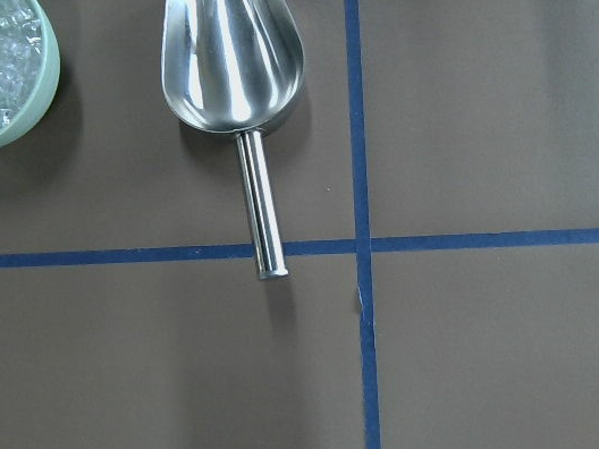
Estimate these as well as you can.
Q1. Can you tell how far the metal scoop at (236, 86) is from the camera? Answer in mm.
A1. 352 millimeters or so.

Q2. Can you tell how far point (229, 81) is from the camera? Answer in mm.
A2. 353 millimeters or so.

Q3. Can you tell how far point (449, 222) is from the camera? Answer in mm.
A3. 364 millimeters or so.

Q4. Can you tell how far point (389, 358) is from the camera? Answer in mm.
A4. 362 millimeters or so.

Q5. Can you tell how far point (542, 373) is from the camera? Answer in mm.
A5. 354 millimeters or so.

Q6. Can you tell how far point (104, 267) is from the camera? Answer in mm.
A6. 381 millimeters or so.

